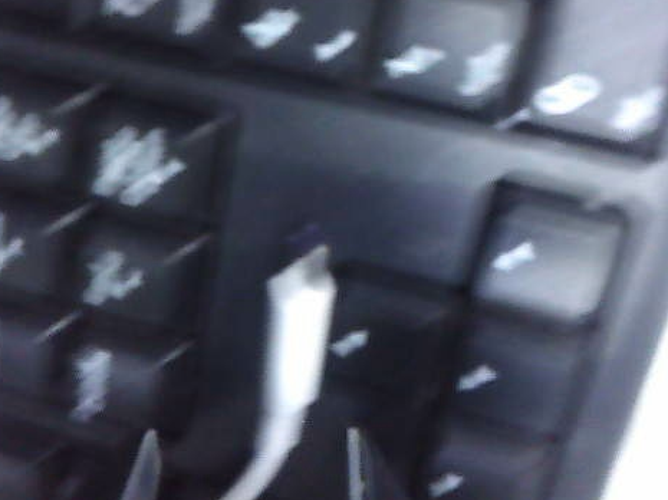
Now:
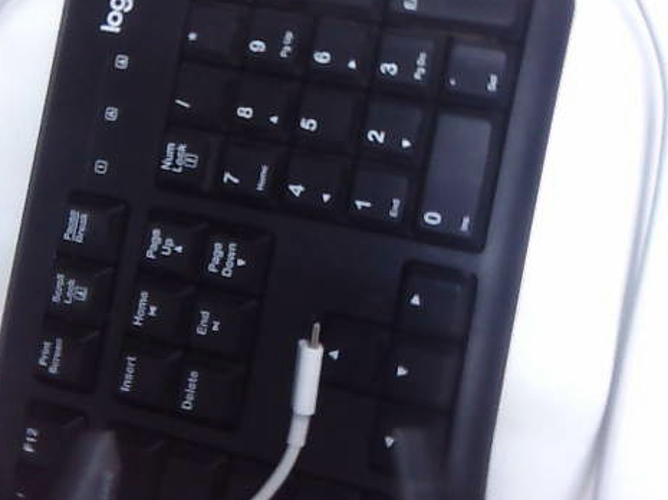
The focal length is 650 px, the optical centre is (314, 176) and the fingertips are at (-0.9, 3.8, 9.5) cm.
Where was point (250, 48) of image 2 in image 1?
out of view
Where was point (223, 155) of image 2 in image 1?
out of view
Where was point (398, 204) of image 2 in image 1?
[482, 66]
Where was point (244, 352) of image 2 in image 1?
[189, 319]
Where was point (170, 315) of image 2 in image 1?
[41, 262]
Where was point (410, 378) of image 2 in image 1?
[494, 387]
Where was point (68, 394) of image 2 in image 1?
out of view
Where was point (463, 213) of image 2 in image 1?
[626, 88]
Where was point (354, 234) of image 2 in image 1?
[386, 124]
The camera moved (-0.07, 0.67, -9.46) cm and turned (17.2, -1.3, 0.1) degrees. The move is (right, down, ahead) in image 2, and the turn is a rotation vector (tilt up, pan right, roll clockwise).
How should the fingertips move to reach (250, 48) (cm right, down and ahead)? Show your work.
In image 1: out of view, so can't triangulate
Depth ≈ 18.2 cm
Right of the camera = (x - centre x) × depth / focal length = (250 - 314) × 18.2 / 650 = -1.8 cm
Down from the camera = (y - centre y) × depth / focal length = (48 - 176) × 18.2 / 650 = -3.6 cm
Offset = (right, down, depth) - fingertips = (-1.8, -3.6, 18.2) - (-0.9, 3.8, 9.5) = (-0.9, -7.4, 8.7) cm
Is that point where the fingertips would close? no
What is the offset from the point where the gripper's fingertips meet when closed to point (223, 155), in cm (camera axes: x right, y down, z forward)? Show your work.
In image 1: out of view, so can't triangulate
Depth ≈ 18.3 cm
Right of the camera = (x - centre x) × depth / focal length = (223 - 314) × 18.3 / 650 = -2.6 cm
Down from the camera = (y - centre y) × depth / focal length = (155 - 176) × 18.3 / 650 = -0.6 cm
Offset = (right, down, depth) - fingertips = (-2.6, -0.6, 18.3) - (-0.9, 3.8, 9.5) = (-1.7, -4.4, 8.8) cm
Is that point where the fingertips would close? no
